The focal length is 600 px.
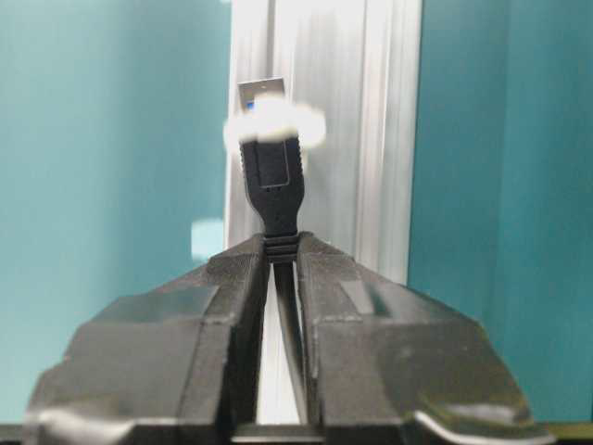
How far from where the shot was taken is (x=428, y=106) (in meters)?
0.224

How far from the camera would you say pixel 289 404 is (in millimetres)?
197

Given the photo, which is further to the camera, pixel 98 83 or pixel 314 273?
pixel 98 83

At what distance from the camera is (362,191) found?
0.709ft

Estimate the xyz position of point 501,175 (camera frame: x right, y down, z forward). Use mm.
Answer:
(79, -21, 228)

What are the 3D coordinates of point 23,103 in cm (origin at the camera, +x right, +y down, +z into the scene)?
(-9.4, -4.4, 20.9)

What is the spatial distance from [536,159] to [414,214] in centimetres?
5.2

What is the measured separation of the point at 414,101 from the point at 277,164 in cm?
8.7

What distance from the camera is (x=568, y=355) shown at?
0.234 m

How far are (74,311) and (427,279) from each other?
5.04 inches

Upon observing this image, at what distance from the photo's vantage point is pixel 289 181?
0.155 m

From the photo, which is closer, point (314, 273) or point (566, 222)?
point (314, 273)

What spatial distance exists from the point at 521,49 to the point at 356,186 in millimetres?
83

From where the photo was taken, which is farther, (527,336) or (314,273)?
(527,336)

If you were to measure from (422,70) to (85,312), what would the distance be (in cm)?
15.0

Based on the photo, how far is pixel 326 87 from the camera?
0.707 feet

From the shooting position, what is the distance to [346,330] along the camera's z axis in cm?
8.0

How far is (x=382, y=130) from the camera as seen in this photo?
21.7cm

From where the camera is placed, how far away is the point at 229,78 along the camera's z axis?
0.213 meters

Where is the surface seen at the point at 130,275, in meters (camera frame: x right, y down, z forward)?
(-0.057, 0.016, 0.210)

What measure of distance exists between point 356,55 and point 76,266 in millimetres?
124
